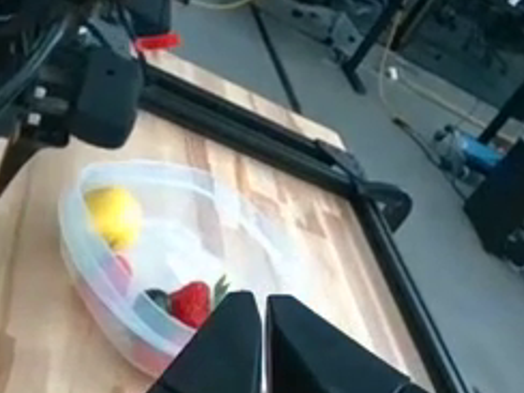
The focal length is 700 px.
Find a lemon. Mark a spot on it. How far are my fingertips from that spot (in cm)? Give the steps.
Where the fingertips would meet: at (278, 323), depth: about 10.9 cm
Lemon: at (112, 205), depth: about 45.1 cm
Forward = object depth - fingertip depth = 45.1 - 10.9 = 34.2 cm
Right of the fingertips: about -7.3 cm
Down from the fingertips: about -1.8 cm
Straight-line distance = sqrt(forward^2 + right^2 + down^2) = sqrt(34.2^2 + (-7.3)^2 + (-1.8)^2) = 35.0 cm
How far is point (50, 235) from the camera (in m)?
0.464
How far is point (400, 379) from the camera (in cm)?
7.7
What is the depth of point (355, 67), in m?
4.911
